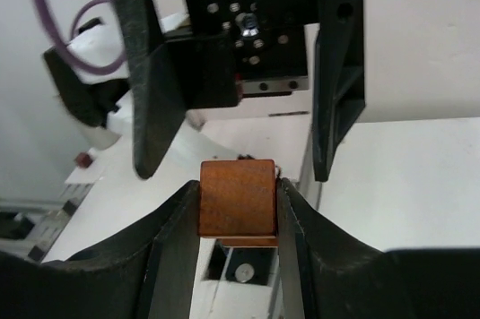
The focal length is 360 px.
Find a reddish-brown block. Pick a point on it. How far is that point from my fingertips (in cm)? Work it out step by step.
Where the fingertips would meet: at (239, 185), depth ≈ 14.9 cm
Reddish-brown block: at (237, 188), depth ≈ 13.9 cm
Forward = object depth − fingertip depth = 13.9 − 14.9 = -1.0 cm
Right of the fingertips ≈ -0.1 cm
Down from the fingertips ≈ 0.0 cm
Straight-line distance = √(forward² + right² + down²) = √((-1.0)² + (-0.1)² + 0.0²) = 1.0 cm
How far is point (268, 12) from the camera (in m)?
0.204
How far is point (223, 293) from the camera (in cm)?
54.3
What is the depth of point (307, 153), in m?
0.713
